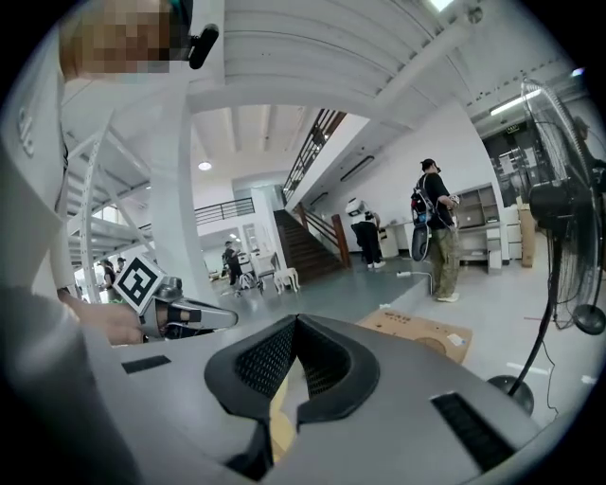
Does pixel (244,181) fall at a range of less than 10 metres from the camera? Answer: yep
Which is further off, pixel (352,163) or pixel (200,134)? Answer: pixel (200,134)
Which of these is closer to the viewer: pixel (404,323) or pixel (305,171)? Answer: pixel (404,323)
Judging from the image, how far is pixel (404,323) from pixel (383,227) (m)? Answer: 2.59 metres
Need the closer of pixel (383,227) and pixel (292,109) to the camera. Answer: pixel (383,227)
